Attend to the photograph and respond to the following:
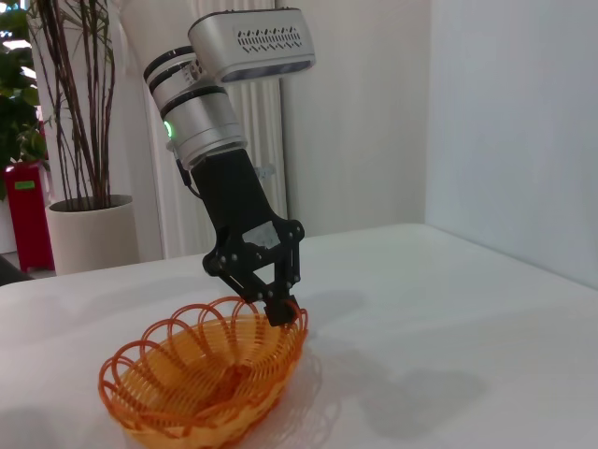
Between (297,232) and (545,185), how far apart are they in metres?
0.342

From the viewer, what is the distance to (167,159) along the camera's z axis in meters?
1.580

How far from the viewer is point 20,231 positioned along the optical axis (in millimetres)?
2482

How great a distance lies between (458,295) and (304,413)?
0.815 ft

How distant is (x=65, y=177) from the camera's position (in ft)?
7.032

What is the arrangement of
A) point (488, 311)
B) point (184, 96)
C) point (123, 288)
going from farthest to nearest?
point (123, 288) → point (488, 311) → point (184, 96)

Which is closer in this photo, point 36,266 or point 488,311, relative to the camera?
point 488,311

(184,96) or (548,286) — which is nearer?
(184,96)

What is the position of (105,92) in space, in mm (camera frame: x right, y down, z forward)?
(-695, -464, 1981)

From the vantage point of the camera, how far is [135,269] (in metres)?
0.711

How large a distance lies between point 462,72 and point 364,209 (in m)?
0.695

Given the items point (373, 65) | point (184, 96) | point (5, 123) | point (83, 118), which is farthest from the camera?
point (5, 123)

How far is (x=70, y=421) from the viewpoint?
38.8 cm

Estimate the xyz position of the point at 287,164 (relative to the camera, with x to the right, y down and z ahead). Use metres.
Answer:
(-0.061, -0.208, 1.911)

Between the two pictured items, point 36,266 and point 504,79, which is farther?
point 36,266

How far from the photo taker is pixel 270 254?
382 millimetres

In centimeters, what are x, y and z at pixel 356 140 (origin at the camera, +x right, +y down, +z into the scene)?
(12.6, -21.0, 139.6)

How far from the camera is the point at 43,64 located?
6.830ft

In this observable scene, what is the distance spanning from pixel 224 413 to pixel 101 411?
12.0 cm

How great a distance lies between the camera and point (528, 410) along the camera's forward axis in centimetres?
37.0

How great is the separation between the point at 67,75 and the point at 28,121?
68.1 cm

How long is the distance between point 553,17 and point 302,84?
116.2cm

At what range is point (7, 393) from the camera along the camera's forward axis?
1.408ft
